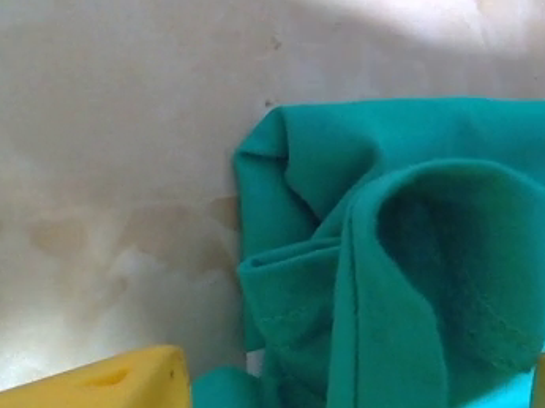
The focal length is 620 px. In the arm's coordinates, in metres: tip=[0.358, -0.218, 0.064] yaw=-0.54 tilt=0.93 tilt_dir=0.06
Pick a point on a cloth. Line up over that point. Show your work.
Cloth: pixel (432, 244)
Spot straight below the gripper: (361, 381)
Error right in the image ≈ 0.020 m
Error up in the image ≈ 0.019 m
Image right, in the arm's axes = (cos(yaw), sin(yaw)) = (cos(-0.54), sin(-0.54)) = (0.858, -0.514)
Image up, in the arm's axes = (-sin(yaw), cos(yaw)) = (0.514, 0.858)
Move = error right · image right + error up · image up = 0.020 · (0.858, -0.514) + 0.019 · (0.514, 0.858) = (0.027, 0.006) m
Target = tip + move = (0.358, -0.218) + (0.027, 0.006) = (0.385, -0.212) m
Distance to move = √(0.027² + 0.006²) = 0.028 m
Lined up before moving (within 0.02 m)? 0.028 ≥ 0.02, so no
